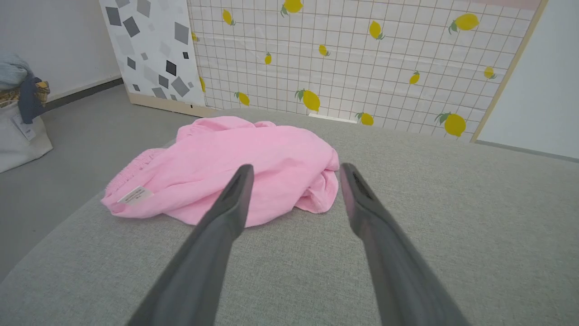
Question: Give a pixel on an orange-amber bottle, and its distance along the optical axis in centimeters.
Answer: I can't find the orange-amber bottle in this picture.

Question: Between point (228,44) and the white panel located at (149,50), what's the distance? Round it.
Answer: 45 centimeters or so.

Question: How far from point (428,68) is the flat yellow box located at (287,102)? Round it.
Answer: No flat yellow box in view, so I can't say.

Question: Point (436,120) — depth? Round it.
Answer: It's roughly 88 centimeters from the lens.

